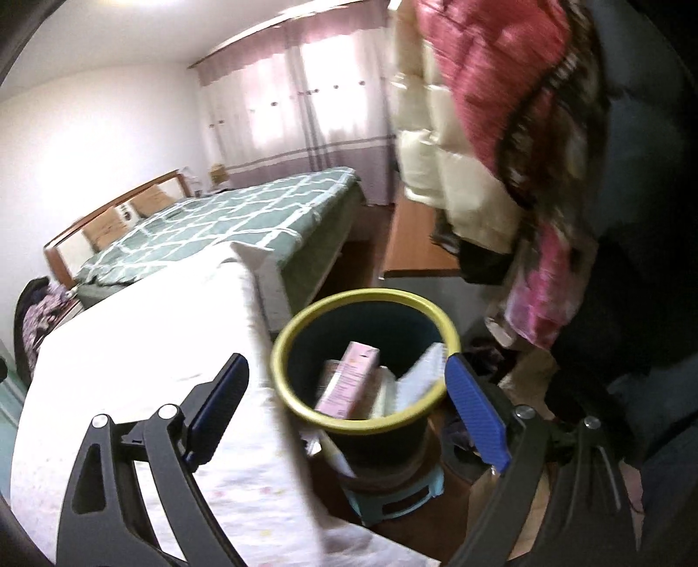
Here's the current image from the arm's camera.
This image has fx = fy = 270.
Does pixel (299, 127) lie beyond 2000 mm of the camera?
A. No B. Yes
B

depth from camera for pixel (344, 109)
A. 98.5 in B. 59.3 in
A

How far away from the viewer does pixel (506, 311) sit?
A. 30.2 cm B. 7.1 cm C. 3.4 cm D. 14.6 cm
A

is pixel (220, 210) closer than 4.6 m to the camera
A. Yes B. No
A

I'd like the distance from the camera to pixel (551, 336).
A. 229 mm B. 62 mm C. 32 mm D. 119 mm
A

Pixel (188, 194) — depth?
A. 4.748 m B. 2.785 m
B

